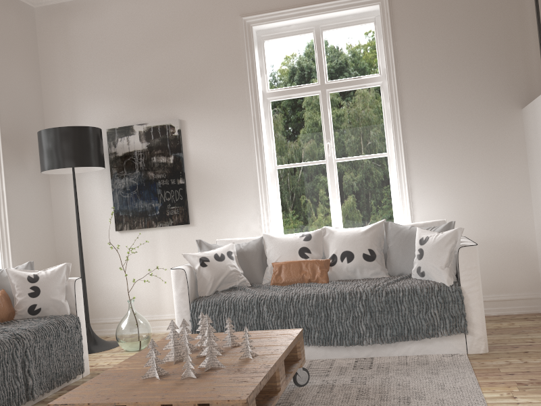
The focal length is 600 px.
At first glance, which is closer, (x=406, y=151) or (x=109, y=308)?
(x=406, y=151)

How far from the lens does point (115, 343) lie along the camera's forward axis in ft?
15.9

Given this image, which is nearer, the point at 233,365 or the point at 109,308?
the point at 233,365

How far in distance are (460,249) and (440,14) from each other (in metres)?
2.08

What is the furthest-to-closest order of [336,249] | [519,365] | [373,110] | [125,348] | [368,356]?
[373,110] → [125,348] → [336,249] → [368,356] → [519,365]

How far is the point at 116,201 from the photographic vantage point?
524cm

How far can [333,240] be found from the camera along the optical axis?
4196 millimetres

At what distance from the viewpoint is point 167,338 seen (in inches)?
108

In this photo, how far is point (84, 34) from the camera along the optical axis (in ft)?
17.5

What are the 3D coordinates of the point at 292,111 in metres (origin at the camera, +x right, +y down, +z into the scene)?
(0.19, -0.79, 5.14)

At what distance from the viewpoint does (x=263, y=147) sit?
5017 millimetres

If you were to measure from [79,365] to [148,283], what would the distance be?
148cm

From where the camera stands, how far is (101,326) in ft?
17.4

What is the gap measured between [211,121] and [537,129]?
99.3 inches

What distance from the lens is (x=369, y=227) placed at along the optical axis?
4.16m

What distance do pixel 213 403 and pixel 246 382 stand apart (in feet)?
0.70

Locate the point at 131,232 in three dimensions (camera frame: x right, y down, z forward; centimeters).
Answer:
(-122, 26, 525)

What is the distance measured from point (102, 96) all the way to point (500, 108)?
10.9ft

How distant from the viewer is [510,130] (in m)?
4.56

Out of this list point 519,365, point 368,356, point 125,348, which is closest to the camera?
point 519,365

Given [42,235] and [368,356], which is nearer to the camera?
[368,356]

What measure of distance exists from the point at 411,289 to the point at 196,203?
2173 millimetres

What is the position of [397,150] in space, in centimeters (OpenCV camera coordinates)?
(101, -41, 477)
